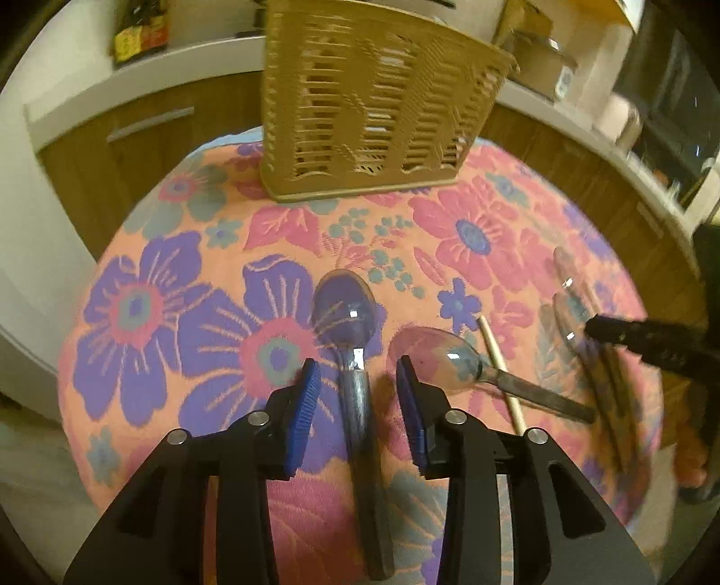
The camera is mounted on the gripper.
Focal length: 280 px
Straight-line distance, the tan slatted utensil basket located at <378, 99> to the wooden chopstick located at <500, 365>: 0.180 metres.
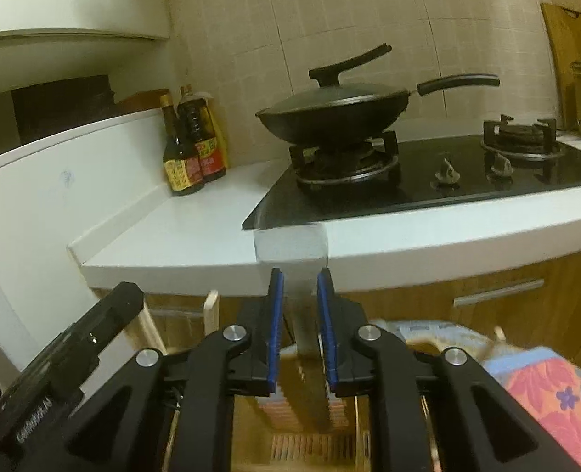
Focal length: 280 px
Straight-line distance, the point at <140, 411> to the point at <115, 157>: 0.666 metres.
